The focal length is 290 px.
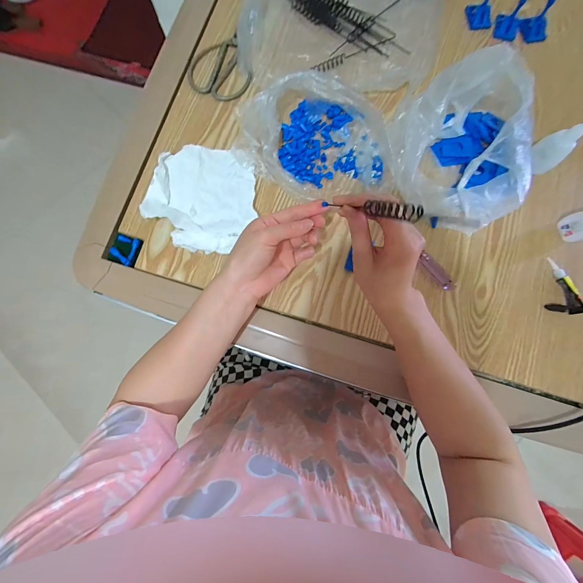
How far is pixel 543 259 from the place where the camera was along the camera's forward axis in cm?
40.5

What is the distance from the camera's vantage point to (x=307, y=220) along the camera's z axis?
12.37 inches

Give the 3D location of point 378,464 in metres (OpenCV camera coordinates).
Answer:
(0.118, 0.234, 0.390)

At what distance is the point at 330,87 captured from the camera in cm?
36.4

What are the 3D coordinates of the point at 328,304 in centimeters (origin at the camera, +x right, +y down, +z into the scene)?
(5.0, 1.7, 39.3)

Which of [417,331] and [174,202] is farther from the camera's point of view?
[174,202]

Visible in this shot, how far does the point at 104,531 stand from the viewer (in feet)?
0.630

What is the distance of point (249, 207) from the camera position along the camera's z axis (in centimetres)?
41.1

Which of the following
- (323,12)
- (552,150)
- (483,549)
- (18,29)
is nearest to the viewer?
(483,549)

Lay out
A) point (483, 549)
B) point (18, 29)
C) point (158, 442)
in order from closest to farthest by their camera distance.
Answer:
point (483, 549), point (158, 442), point (18, 29)

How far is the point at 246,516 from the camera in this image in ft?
0.765

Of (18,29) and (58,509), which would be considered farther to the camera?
(18,29)

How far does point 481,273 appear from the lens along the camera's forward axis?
15.67 inches

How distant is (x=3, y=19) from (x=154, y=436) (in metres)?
2.265

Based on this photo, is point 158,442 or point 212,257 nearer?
point 158,442

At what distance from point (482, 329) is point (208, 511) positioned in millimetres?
378

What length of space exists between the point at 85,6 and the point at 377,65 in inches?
84.23

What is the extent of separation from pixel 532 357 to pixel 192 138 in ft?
1.878

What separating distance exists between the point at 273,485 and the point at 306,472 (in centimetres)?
5.9

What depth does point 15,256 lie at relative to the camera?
128.7 centimetres

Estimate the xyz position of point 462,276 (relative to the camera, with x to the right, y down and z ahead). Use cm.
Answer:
(23.5, -2.1, 39.8)

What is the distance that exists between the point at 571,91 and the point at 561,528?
4.254ft

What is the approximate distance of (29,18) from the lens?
4.770ft
